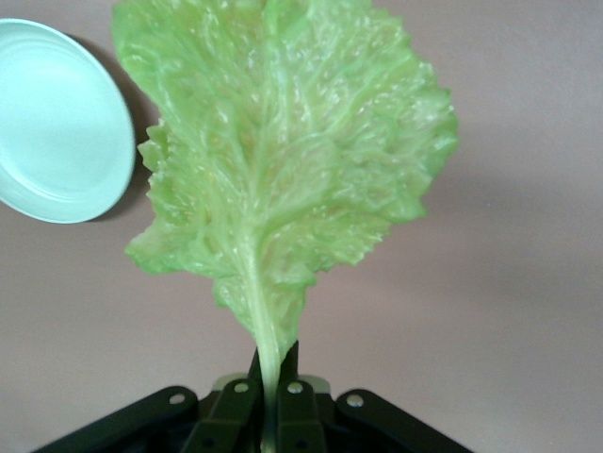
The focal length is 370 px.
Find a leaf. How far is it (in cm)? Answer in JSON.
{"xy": [284, 152], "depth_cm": 11.7}
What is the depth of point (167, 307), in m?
0.46
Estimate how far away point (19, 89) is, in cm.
37.6
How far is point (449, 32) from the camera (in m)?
0.32
